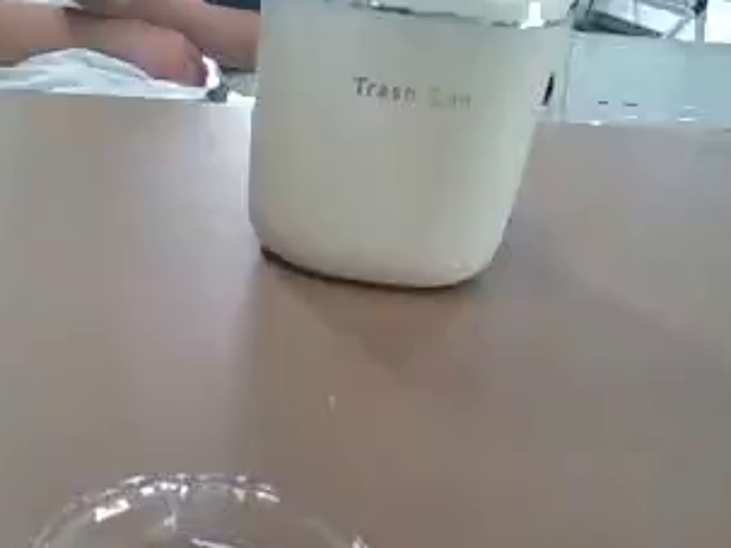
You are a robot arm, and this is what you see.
Q: Depth of pixel (184, 418) from the viewer, in mm?
A: 312 mm
Q: Depth of pixel (39, 385) from the viewer, in mm?
A: 316 mm
Q: Depth of pixel (358, 322) from the viewer, in mm?
A: 402 mm
Q: Depth of pixel (510, 387) from the viewer, in mm?
A: 368 mm
